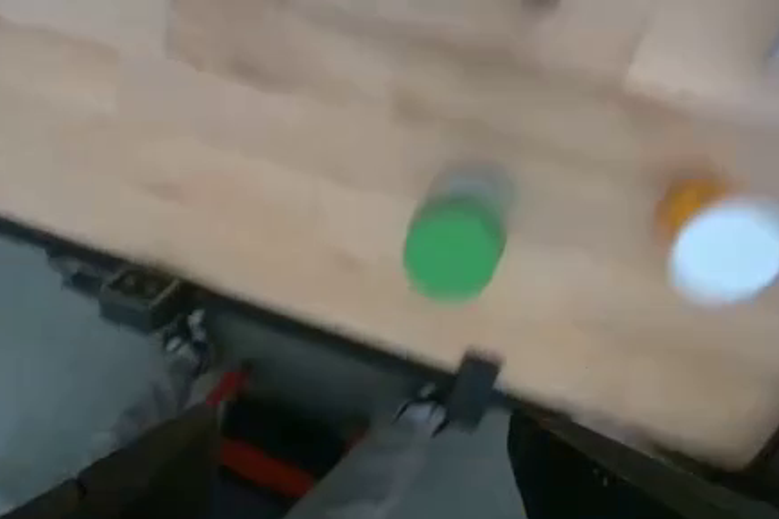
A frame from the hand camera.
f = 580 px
Would it be wrong to deny that the green cap at pixel 453,247 is to the right of the large white cap at pixel 736,244, from the camera's perspective?

no

Moving rightward in the image from the green cap at pixel 453,247, is the gripper heading toward or away from the large white cap at pixel 736,244?

toward

